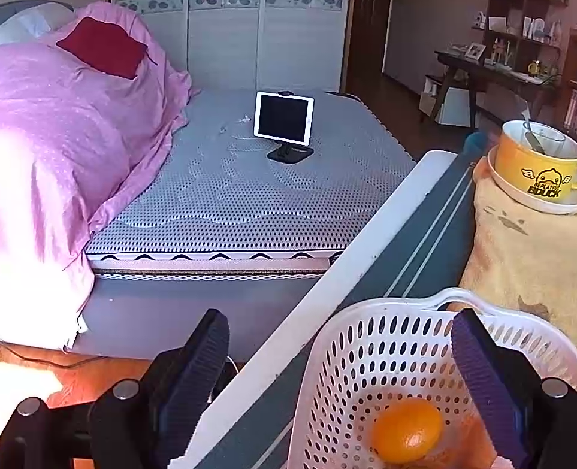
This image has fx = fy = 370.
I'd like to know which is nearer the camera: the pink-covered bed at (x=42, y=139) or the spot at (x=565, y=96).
The pink-covered bed at (x=42, y=139).
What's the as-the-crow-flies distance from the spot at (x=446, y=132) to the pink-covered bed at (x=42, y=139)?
9.9 feet.
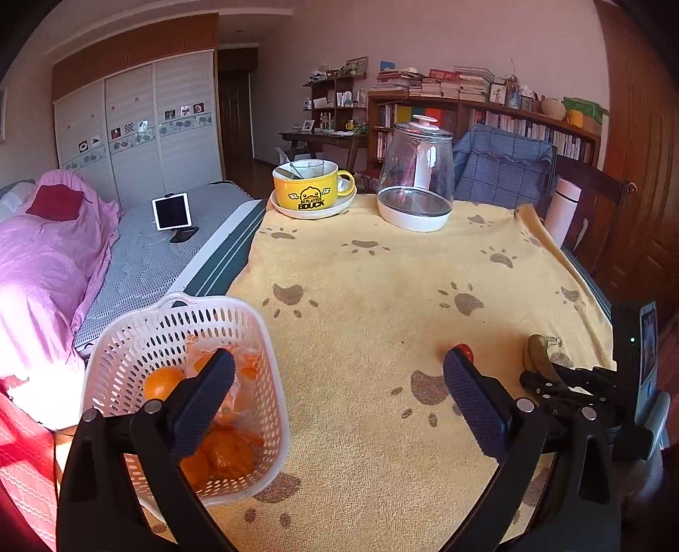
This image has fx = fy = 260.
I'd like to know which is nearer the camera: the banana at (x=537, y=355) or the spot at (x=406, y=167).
The banana at (x=537, y=355).
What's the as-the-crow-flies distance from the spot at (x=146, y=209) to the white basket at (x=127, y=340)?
6.9 feet.
